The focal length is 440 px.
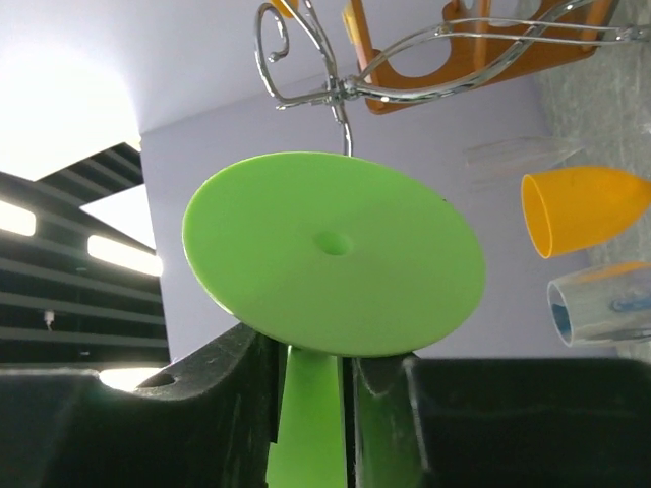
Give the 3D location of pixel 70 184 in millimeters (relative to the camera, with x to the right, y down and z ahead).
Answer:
(-1396, -325, 2419)

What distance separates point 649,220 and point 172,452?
64.6 cm

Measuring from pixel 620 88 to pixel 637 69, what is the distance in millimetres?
47

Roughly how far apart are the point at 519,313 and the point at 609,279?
47.3cm

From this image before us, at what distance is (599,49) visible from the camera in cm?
56.0

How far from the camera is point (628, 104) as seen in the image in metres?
0.524

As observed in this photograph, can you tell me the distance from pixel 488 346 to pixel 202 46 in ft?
2.511

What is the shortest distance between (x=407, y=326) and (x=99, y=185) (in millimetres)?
2900

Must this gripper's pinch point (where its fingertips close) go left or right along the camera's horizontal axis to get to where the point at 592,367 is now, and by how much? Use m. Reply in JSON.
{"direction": "right", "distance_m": 0.025}

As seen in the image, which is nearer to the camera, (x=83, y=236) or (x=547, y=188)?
(x=547, y=188)

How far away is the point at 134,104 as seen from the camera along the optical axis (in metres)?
0.944

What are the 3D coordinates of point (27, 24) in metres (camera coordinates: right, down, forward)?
(-0.466, -0.343, 0.689)

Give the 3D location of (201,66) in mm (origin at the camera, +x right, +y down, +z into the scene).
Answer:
(-243, -349, 867)

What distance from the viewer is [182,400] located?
49 millimetres

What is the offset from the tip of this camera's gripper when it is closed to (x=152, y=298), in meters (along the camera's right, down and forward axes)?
(-1.131, 0.338, 2.748)

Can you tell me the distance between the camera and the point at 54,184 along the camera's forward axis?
7.571 ft

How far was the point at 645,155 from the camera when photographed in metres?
0.512

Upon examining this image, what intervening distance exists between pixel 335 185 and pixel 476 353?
0.776 meters

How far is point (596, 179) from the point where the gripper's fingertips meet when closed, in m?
0.359

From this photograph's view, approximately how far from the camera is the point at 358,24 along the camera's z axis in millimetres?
482

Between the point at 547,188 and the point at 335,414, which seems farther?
the point at 547,188

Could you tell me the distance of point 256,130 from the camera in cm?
98.8

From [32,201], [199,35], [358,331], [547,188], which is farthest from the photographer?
[32,201]

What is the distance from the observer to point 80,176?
2495 millimetres

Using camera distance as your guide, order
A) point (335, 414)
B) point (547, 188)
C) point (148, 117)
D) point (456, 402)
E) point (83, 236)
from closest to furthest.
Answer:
point (456, 402), point (335, 414), point (547, 188), point (148, 117), point (83, 236)

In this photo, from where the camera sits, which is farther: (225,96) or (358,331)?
(225,96)

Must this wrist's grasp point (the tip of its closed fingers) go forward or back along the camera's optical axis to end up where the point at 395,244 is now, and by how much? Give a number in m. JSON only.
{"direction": "back", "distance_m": 0.041}
